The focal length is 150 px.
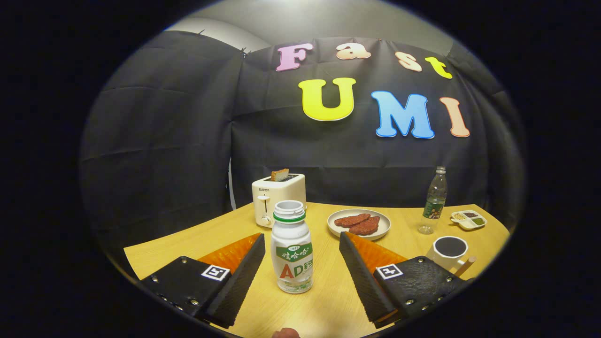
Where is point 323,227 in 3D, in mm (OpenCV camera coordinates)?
(61, 201, 486)

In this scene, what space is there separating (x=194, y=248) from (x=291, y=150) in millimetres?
694

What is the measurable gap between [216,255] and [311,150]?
0.738 metres

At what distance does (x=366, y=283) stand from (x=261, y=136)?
3.021 ft

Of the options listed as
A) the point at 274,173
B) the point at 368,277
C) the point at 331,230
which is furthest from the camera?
the point at 274,173

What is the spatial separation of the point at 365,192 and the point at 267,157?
58.4 cm

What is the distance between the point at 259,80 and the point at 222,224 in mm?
1013

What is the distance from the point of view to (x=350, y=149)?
72.2 cm

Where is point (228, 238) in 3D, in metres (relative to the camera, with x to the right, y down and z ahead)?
(-0.240, 0.231, 0.405)

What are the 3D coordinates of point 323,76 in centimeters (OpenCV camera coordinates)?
(11.0, -66.3, 72.2)

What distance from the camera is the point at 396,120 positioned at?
632 millimetres

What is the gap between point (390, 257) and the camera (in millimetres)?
86

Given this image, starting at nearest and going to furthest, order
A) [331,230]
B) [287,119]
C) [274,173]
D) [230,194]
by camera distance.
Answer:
[331,230]
[274,173]
[287,119]
[230,194]

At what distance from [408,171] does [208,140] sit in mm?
1121

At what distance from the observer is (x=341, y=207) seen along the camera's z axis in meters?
0.670

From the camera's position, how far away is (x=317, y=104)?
745 millimetres

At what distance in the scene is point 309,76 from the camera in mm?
744

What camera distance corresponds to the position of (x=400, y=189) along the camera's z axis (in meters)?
0.663

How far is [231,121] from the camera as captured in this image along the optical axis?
89.6cm

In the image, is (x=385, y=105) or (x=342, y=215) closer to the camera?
(x=342, y=215)

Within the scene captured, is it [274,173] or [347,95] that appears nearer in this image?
[274,173]

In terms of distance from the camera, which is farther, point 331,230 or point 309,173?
point 309,173

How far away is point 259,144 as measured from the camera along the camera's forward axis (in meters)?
0.878
